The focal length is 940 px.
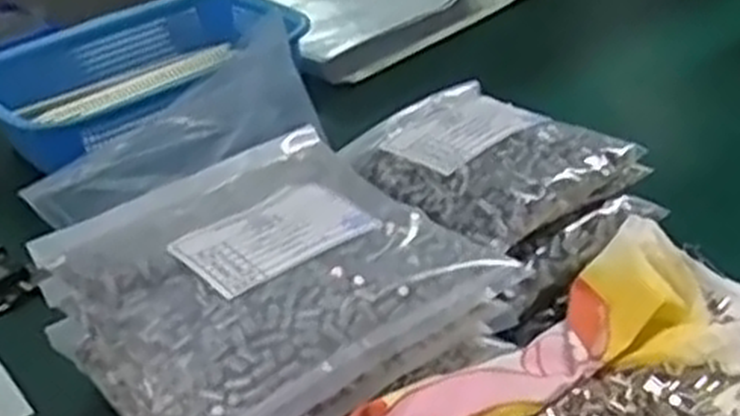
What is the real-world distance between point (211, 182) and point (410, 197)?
0.125 meters

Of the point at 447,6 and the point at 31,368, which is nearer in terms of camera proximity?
the point at 31,368

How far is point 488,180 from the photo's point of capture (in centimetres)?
57.6

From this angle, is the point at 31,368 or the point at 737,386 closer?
the point at 737,386

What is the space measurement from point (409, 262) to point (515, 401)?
9.3 cm

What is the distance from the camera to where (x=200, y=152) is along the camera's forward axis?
0.623 metres

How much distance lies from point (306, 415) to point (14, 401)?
234 mm

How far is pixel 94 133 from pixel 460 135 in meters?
0.362

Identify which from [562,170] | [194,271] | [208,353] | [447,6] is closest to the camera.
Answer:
[208,353]

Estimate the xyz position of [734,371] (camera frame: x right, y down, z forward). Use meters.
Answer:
(0.212, 0.096, 0.530)

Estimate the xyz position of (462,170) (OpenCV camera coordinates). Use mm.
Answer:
(58, -24, 587)

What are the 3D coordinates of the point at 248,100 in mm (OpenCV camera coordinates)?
(-81, -74, 660)

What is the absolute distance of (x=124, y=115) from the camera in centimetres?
83.9

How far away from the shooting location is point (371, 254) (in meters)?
0.516

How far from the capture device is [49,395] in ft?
2.059

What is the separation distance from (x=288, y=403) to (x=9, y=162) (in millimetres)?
535

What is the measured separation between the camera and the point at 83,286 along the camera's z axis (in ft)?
1.805

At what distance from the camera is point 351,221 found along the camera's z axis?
1.774 ft

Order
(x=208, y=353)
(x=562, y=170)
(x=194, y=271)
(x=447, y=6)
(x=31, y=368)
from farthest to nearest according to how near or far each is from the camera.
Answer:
(x=447, y=6), (x=31, y=368), (x=562, y=170), (x=194, y=271), (x=208, y=353)

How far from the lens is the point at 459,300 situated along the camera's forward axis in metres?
0.508

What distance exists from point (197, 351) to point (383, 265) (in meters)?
0.104

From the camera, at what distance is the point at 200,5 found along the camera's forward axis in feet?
3.410
